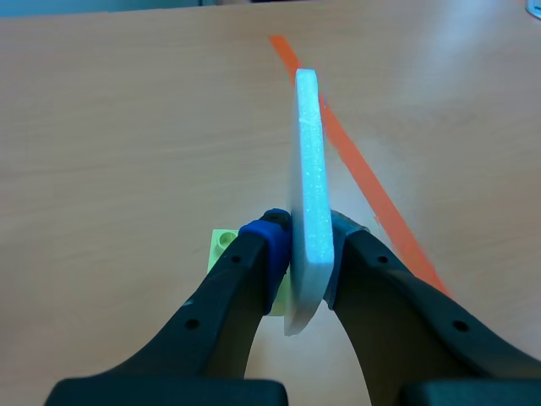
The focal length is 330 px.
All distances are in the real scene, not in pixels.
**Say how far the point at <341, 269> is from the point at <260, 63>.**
Roughly 34.0 centimeters in a straight line.

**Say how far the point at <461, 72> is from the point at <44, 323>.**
Roughly 49.5 centimeters in a straight line.

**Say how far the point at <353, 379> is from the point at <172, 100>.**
Roughly 29.3 centimeters in a straight line.

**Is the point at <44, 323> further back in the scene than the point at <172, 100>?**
no

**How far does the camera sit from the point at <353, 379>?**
19.6 centimeters or so.

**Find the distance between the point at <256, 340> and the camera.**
It's about 20.5 centimeters away.

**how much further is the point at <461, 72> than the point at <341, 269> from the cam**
Roughly 30.9 centimeters.

